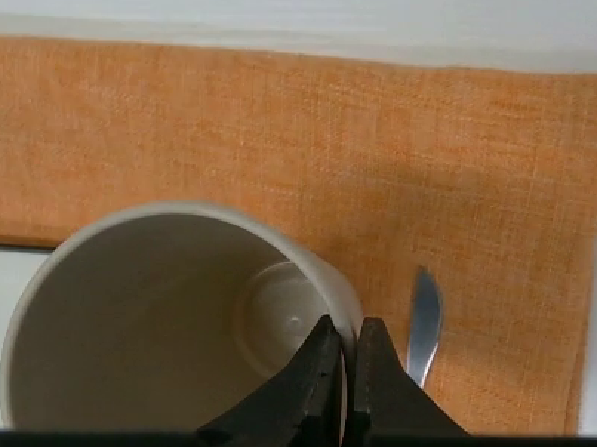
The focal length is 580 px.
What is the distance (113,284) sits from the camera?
6.70 inches

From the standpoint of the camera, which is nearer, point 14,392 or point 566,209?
point 14,392

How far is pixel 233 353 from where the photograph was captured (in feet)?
0.743

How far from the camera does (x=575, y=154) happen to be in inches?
9.45

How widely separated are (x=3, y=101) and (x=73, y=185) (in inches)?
2.01

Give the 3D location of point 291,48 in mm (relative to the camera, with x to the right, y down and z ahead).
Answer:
(-3, -83, 283)

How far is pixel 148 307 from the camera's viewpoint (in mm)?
188

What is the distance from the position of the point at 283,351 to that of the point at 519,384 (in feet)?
0.381

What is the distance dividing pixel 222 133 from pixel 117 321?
0.125 meters

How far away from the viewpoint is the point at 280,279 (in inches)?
9.11

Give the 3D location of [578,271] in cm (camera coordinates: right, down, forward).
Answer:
(12.5, 2.1, 24.5)

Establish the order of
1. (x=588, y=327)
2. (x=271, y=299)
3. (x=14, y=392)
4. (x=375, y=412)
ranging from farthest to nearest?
(x=588, y=327)
(x=271, y=299)
(x=14, y=392)
(x=375, y=412)

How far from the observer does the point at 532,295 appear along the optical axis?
0.253 metres

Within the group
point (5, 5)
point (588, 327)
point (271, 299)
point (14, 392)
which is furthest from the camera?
point (5, 5)

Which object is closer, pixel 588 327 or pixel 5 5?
pixel 588 327

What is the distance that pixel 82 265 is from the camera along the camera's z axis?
0.157 meters

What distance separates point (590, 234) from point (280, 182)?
0.142 m

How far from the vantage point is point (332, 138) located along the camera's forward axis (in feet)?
0.871

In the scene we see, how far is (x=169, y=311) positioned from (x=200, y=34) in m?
0.152

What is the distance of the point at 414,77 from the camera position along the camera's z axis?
0.257 m

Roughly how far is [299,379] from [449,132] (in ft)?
0.604

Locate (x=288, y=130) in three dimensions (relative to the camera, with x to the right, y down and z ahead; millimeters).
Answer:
(-4, -42, 270)

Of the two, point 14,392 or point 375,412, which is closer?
point 375,412
